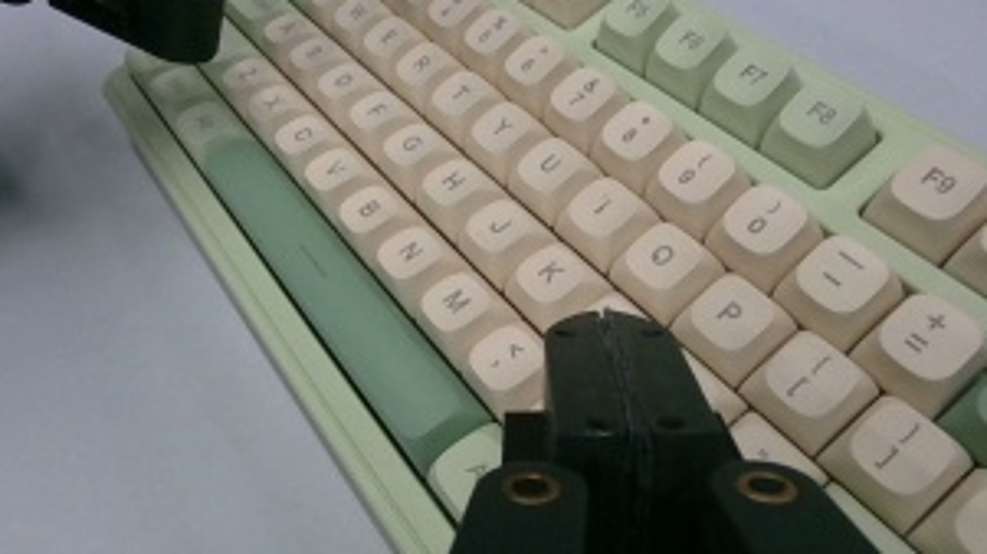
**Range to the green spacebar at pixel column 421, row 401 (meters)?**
Somewhere near 0.144 meters.

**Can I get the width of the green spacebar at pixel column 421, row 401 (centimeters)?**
It measures about 1.7 centimeters.

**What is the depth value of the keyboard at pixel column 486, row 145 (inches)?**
It's 6.9 inches away.

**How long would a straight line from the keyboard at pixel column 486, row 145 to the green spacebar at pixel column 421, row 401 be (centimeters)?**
approx 6.8 centimeters

